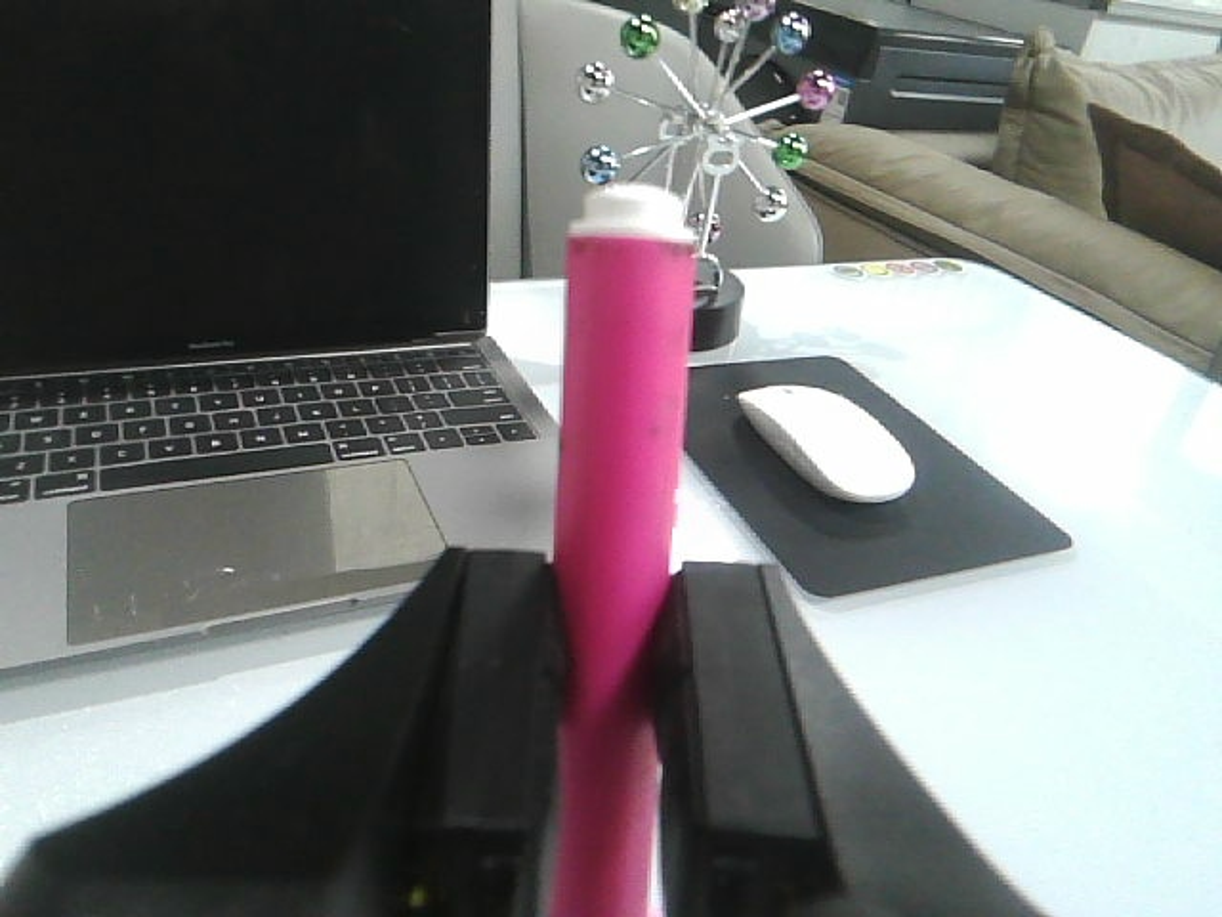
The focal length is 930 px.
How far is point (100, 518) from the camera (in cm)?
37.5
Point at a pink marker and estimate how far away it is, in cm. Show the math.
Position in the image: (631, 243)
Endpoints: (554, 548), (668, 553)
Size in the image = sqrt((668 - 554)^2 + (553 - 548)^2) = 114 px
Physical size: about 1.3 cm
Depth = focal length * physical size / size in the image = 930 * 1.3 / 114 = 10.6 cm
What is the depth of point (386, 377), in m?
0.504
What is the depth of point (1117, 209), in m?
1.352
